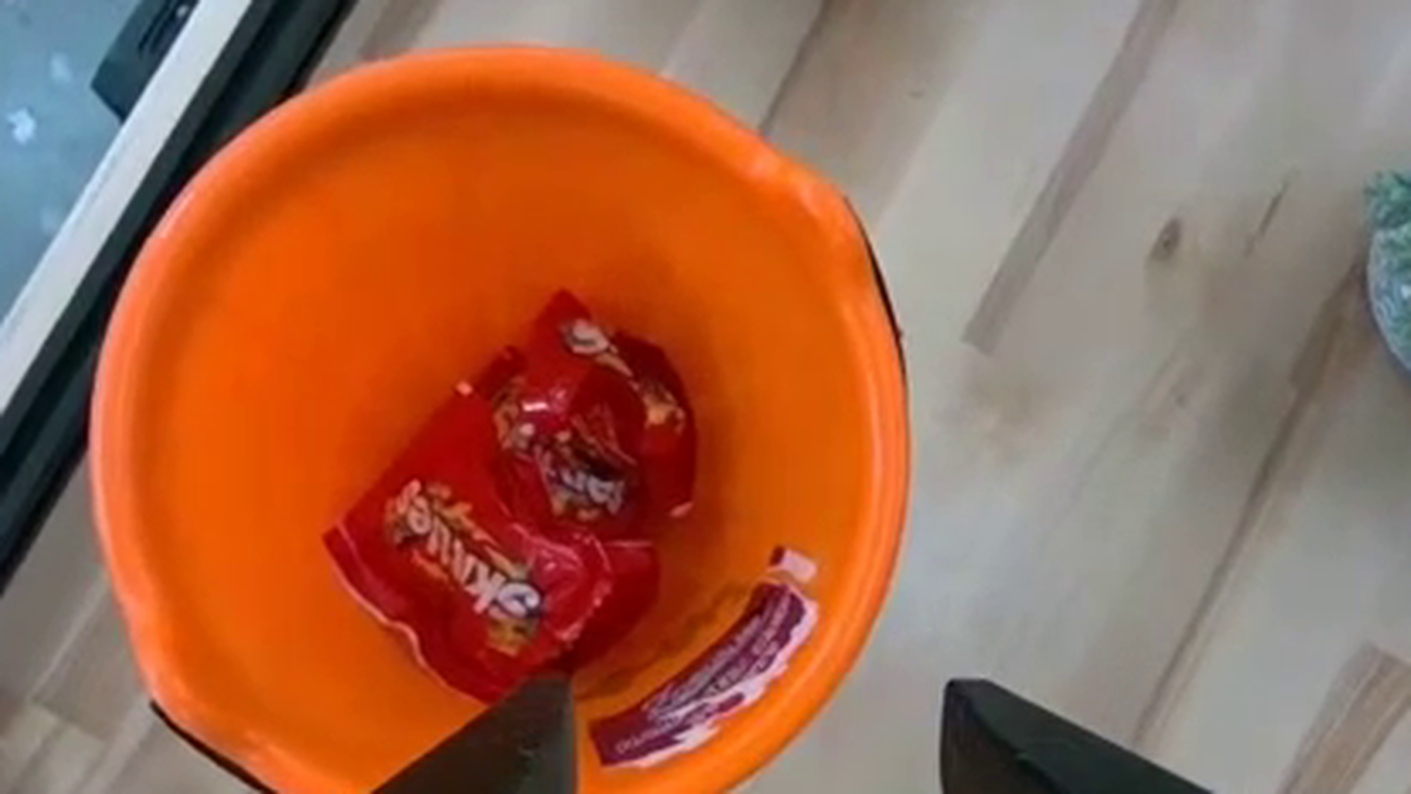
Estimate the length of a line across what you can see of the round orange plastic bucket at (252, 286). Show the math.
Physical size ≈ 16.8 cm
Edges: (92, 396), (908, 483)
Size in pixels = √((908 - 92)² + (483 - 396)²) = 821 px
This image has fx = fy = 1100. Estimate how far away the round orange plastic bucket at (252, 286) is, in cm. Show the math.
Distance = focal length · physical size / size in pixels = 1100 · 16.8 / 821 = 22.5 cm
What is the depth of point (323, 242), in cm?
25.1
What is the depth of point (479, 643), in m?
0.302
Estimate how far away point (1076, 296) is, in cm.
37.7
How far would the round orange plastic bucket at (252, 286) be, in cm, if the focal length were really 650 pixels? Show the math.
Distance = focal length · physical size / size in pixels = 650 · 16.8 / 821 = 13.3 cm
